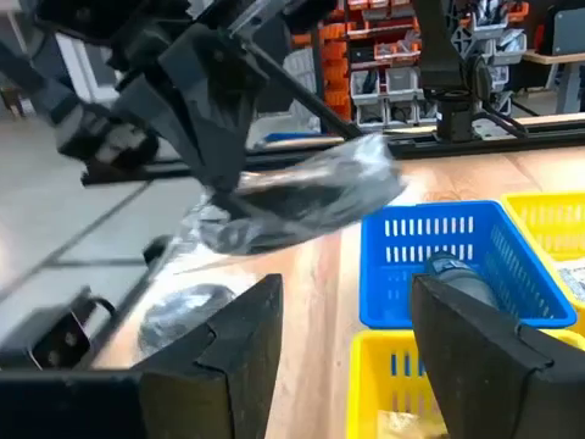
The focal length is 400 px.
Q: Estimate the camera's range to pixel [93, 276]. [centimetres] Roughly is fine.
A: 205
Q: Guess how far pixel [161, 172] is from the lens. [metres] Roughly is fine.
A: 0.68
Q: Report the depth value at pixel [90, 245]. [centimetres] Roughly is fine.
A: 239
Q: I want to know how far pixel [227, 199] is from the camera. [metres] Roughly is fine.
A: 0.20
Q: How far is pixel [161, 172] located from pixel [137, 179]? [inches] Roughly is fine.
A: 2
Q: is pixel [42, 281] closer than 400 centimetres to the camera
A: Yep.
